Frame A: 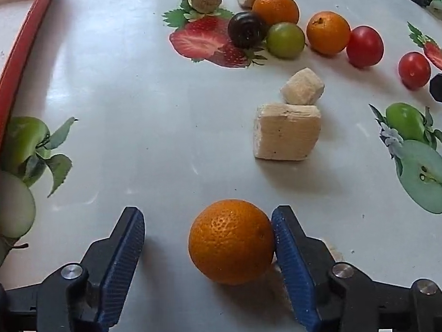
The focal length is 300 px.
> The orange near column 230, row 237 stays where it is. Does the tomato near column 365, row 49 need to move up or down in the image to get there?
down
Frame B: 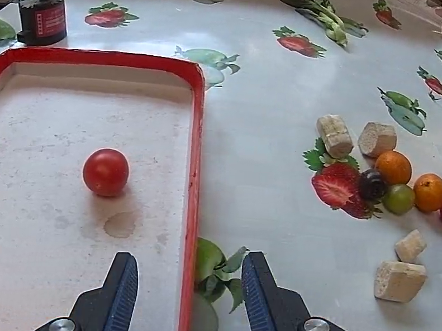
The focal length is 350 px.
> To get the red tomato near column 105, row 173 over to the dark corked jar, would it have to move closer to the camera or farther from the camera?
farther
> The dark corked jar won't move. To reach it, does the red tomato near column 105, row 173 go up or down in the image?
up
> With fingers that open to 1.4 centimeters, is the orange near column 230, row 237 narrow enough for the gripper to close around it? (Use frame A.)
no
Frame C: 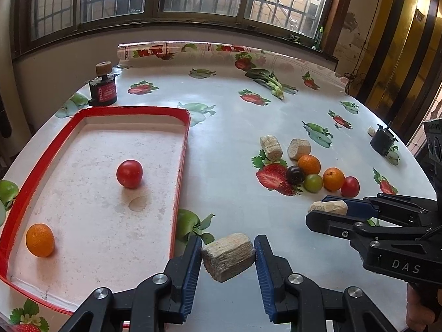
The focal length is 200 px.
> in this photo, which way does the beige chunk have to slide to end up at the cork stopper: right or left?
left
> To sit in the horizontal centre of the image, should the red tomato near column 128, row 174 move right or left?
right
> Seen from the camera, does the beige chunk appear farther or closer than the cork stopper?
closer
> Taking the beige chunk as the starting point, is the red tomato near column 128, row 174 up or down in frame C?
up
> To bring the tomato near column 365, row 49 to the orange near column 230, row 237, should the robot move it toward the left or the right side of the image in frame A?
left
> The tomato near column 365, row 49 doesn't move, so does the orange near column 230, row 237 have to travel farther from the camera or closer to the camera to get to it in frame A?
farther
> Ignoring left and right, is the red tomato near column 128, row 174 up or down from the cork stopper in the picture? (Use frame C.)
down
